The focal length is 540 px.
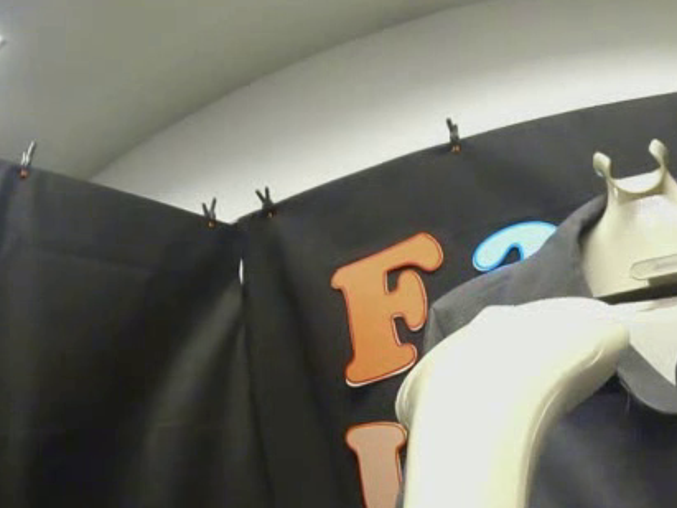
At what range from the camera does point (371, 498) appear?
1117 mm

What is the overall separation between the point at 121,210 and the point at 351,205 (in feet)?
1.950

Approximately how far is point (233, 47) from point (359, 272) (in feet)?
5.110

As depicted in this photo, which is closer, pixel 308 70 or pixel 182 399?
pixel 182 399

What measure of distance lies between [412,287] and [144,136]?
2.146 meters

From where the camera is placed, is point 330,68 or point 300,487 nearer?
point 300,487

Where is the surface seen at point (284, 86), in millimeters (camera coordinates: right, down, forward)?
(-269, -876, 2333)

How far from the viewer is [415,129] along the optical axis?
1.770 metres

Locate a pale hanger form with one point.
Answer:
[656, 238]

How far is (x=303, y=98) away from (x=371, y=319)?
136.0 cm

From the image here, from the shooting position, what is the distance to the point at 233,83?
8.144 feet

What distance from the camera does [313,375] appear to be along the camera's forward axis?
1318 millimetres

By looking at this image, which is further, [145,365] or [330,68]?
[330,68]

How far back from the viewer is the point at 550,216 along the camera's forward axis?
1086 mm

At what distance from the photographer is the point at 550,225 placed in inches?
42.46

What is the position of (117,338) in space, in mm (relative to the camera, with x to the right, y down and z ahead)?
(-511, 186, 1162)

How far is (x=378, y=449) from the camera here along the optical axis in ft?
3.768

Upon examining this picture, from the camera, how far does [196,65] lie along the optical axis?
2315 mm
